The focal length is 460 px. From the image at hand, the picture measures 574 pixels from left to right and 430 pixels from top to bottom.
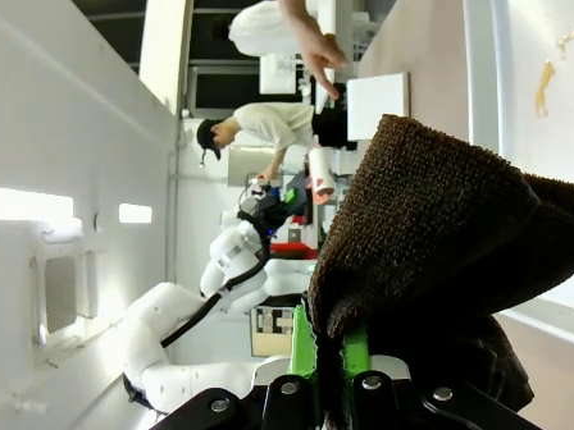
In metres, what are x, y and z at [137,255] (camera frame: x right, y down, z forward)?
(-1.492, 0.410, 4.528)

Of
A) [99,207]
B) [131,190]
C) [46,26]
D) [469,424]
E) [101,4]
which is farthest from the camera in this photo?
[101,4]

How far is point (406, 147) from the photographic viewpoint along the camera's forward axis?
109mm

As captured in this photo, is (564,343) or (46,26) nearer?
(564,343)

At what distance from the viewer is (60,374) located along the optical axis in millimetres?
2822

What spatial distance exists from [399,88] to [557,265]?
66.2 centimetres

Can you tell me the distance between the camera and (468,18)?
16.51 inches

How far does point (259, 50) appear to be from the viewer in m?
3.891

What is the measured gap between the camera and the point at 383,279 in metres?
0.113

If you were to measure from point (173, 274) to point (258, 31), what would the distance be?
10.696ft

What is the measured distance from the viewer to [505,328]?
40.0 centimetres

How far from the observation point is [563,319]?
0.930 feet

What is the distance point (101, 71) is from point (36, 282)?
1848 millimetres

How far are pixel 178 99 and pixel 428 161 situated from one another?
5704mm

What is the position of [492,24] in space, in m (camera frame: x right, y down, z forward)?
(0.203, -0.188, 0.408)

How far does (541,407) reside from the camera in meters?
0.323

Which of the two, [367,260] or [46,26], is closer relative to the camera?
[367,260]

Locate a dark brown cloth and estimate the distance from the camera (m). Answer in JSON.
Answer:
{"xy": [441, 224], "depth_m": 0.106}
